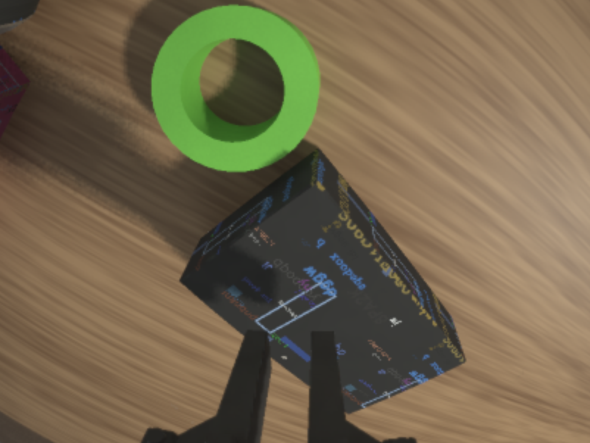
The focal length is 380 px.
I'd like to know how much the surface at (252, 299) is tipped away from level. About 0°
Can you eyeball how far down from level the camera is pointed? About 60°
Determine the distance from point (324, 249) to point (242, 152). About 40 mm
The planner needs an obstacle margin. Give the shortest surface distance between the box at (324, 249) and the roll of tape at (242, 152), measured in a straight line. About 9 mm
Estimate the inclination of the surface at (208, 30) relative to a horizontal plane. About 0°
